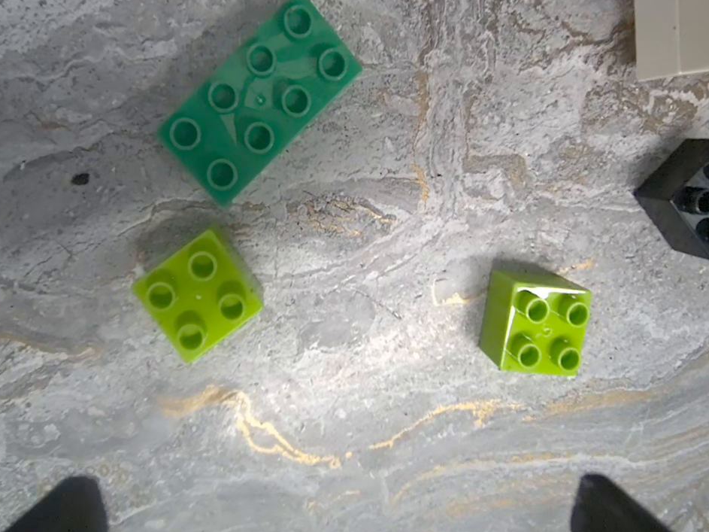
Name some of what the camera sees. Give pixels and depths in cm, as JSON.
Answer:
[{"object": "loose dark-green brick", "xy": [259, 100], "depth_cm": 15.3}, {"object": "black bricks", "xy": [702, 196], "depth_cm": 18.6}]

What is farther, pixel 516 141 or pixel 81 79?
pixel 516 141

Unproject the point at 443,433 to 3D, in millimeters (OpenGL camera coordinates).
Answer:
(36, -62, -211)

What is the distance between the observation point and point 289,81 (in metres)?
0.154

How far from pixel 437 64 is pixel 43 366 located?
17.2cm

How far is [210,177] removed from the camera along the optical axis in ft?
0.502

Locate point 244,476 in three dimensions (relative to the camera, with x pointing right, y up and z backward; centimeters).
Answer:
(-4.2, -7.5, -20.0)

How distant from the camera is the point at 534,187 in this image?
196 millimetres

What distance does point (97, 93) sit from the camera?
0.162 meters

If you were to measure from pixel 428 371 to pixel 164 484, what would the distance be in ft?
0.353

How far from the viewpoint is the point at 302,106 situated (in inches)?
6.11

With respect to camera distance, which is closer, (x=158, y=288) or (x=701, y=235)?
(x=158, y=288)

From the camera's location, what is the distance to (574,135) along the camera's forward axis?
0.194 metres

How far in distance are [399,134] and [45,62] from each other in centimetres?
12.0

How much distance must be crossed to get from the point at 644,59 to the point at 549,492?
167 mm

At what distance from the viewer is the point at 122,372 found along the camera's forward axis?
18.3cm

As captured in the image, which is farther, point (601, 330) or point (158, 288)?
point (601, 330)

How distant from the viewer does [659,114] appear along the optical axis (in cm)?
19.8
